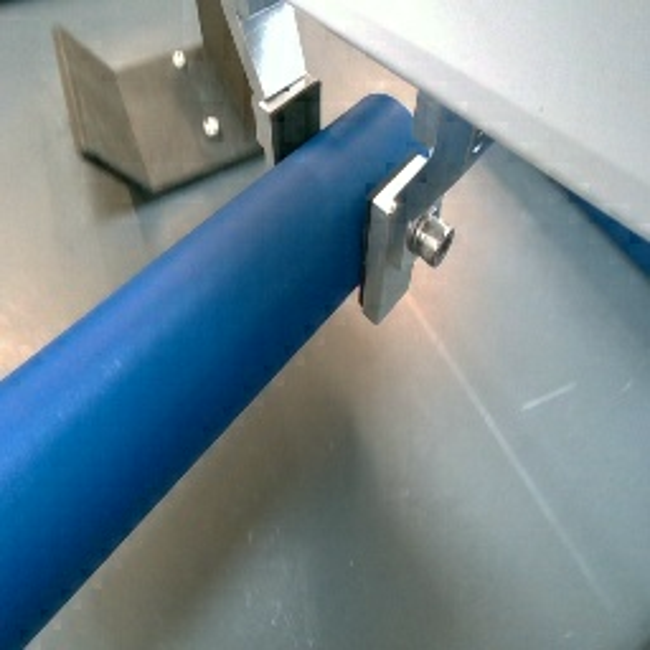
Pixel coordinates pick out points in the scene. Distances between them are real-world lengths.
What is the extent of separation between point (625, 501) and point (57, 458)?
0.193 meters

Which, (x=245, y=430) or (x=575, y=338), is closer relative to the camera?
(x=245, y=430)

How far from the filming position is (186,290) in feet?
0.320

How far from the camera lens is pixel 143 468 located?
0.089 meters

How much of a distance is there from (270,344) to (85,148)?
0.160m

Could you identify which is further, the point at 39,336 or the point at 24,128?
the point at 24,128

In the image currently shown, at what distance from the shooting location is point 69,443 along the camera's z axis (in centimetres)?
8.2

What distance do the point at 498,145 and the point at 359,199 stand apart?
19.1 centimetres

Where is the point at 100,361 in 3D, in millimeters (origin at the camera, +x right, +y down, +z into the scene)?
(-49, 6, 88)

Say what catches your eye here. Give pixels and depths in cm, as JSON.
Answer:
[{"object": "fixture", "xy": [151, 115], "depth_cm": 26.7}]

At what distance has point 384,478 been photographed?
16.0 cm

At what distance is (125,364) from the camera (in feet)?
0.292

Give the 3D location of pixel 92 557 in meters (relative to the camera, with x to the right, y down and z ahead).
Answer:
(-0.050, 0.039, 0.087)

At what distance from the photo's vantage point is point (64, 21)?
0.346 meters

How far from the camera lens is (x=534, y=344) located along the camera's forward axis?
19.0 centimetres

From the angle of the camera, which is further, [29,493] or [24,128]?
[24,128]

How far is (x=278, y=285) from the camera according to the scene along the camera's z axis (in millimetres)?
105

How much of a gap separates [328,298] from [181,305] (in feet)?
0.139
